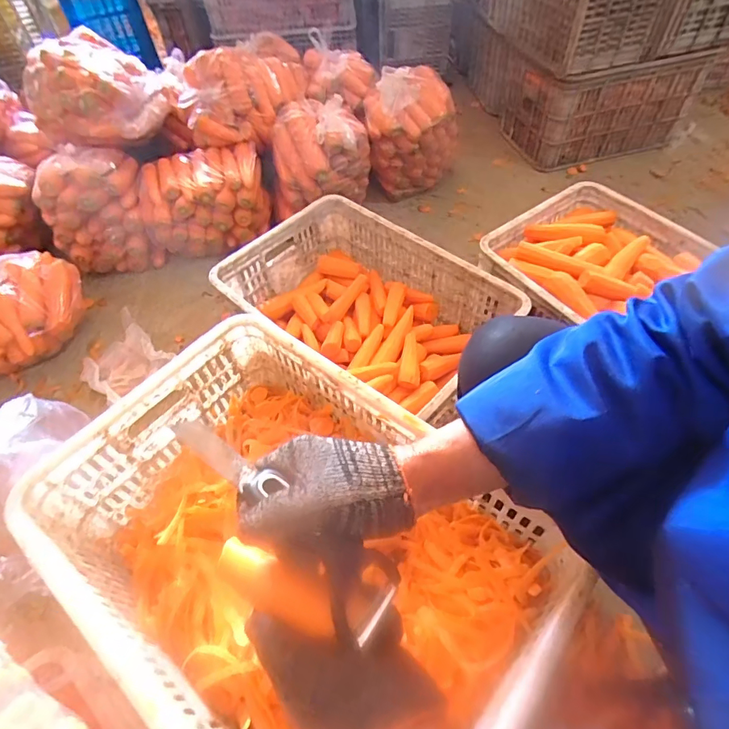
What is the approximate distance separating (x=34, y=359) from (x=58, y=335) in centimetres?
7.7

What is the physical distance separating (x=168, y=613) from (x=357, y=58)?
146.7cm

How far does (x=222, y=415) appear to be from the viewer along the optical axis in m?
0.800

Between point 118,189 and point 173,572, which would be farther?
point 118,189

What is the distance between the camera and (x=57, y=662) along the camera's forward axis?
19.34 inches

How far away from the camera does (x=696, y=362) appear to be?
0.295 m

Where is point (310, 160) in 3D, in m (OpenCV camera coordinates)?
(-0.141, -0.536, 1.167)

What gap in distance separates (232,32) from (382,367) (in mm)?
1711

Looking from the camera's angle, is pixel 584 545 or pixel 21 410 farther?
pixel 21 410

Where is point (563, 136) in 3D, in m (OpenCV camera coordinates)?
(0.627, -0.721, 1.405)

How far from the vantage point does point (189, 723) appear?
17.47 inches

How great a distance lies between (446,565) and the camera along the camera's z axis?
574 millimetres

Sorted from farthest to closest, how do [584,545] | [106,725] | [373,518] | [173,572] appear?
[173,572], [106,725], [584,545], [373,518]

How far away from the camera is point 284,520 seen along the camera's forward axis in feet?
0.911

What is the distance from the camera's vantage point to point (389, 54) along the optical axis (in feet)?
6.693

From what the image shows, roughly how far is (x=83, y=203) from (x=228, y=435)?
0.828 metres

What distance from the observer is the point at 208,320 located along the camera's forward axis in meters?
1.183

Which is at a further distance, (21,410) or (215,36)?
(215,36)

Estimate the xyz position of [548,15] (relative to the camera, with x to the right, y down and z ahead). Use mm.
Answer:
(511, -971, 1236)

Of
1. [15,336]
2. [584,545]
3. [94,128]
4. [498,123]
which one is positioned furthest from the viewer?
[498,123]

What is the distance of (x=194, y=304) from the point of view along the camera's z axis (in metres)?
1.197

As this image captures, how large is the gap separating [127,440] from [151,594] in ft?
0.713

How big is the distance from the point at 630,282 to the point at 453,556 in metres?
0.568
